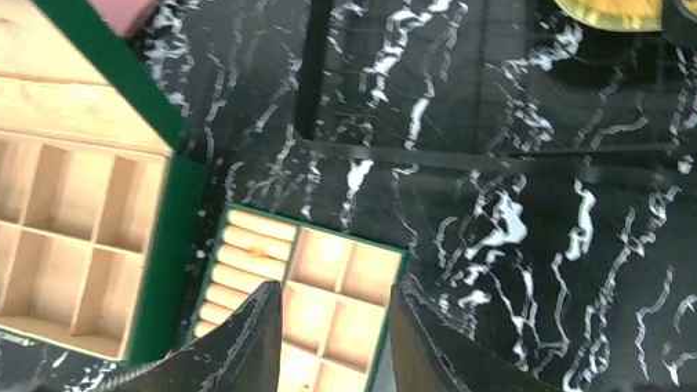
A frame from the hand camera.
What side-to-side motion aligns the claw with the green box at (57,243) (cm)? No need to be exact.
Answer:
Left by 27 cm.
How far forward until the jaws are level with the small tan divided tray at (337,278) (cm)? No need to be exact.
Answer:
17 cm.
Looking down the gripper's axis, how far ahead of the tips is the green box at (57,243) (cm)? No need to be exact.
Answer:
23 cm.
